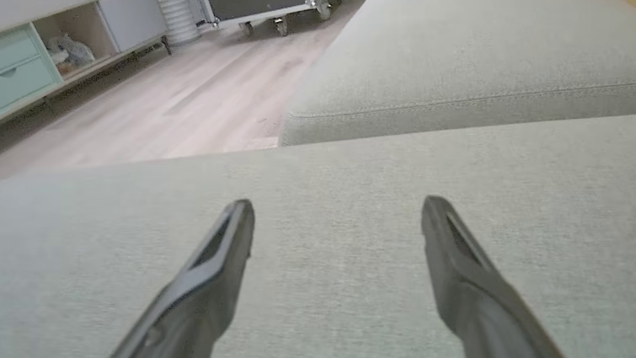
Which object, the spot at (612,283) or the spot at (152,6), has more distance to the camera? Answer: spot at (152,6)
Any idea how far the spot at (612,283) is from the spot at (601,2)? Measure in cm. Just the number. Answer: 62.4
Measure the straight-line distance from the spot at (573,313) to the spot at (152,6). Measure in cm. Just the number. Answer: 312.0
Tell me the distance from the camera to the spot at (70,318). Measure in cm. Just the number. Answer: 24.8
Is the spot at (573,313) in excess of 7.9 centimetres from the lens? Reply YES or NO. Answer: YES.
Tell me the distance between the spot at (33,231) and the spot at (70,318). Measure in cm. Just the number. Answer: 15.9
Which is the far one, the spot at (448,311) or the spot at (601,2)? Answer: spot at (601,2)
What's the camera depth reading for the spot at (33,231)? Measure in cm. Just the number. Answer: 36.5
